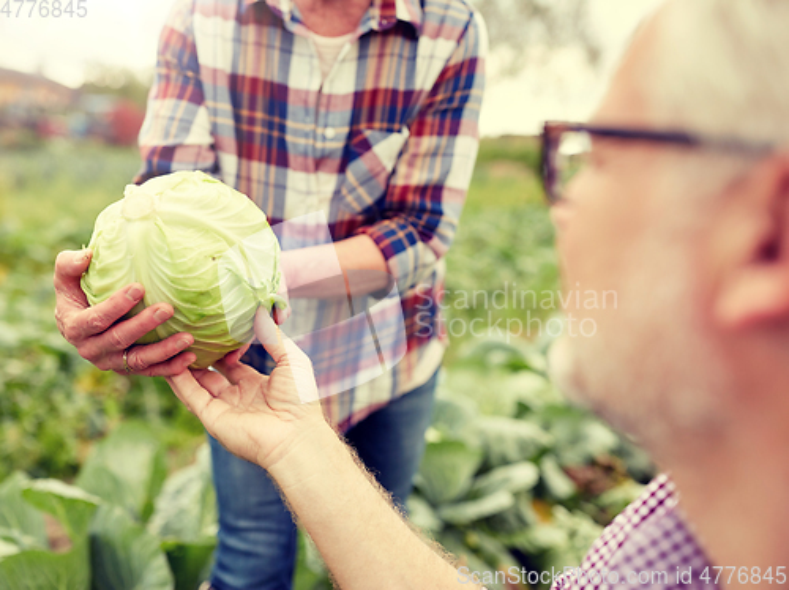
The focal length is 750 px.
20 in: is the cabbage head wider than that?
(A) No
(B) Yes

A

Nearer to camera: the cabbage head, or the man's eyeglasses?
(A) the cabbage head
(B) the man's eyeglasses

B

Taking depth into account, what's the distance between the man's eyeglasses located at (581,144) and the cabbage head located at (188,259)?
(A) 18.7 in
(B) 12.1 in
(C) 44.7 in
(D) 28.9 in

B

The man's eyeglasses, length end to end?
(A) 5.9 in
(B) 9.4 in

A

